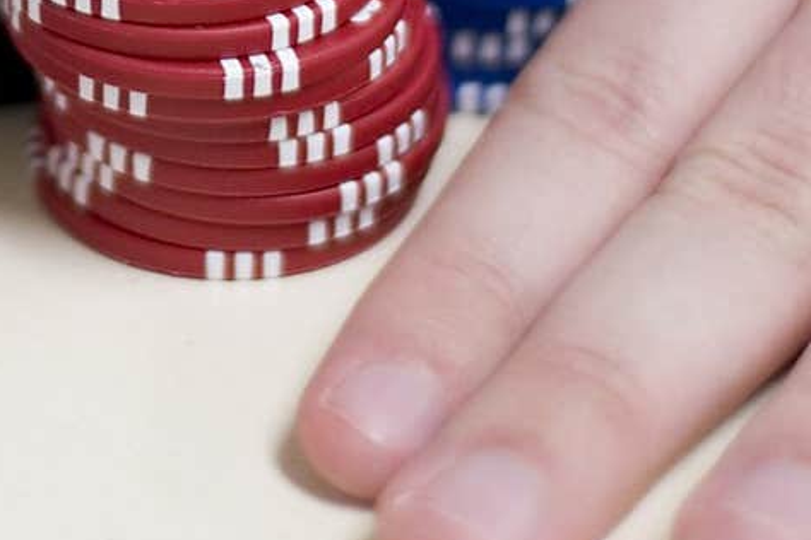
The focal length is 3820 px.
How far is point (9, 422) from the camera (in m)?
0.344
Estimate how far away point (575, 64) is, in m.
0.369
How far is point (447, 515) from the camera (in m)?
0.323
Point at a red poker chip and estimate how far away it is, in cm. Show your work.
Pixel: (245, 163)
Endpoints: (50, 144), (440, 134)
Span in the image = √((440 − 50)² + (144 − 134)²) = 390 px
Real span ≈ 3.7 cm
Distance = focal length × real span / span in the image = 3820 × 3.7 / 390 = 36.2 cm
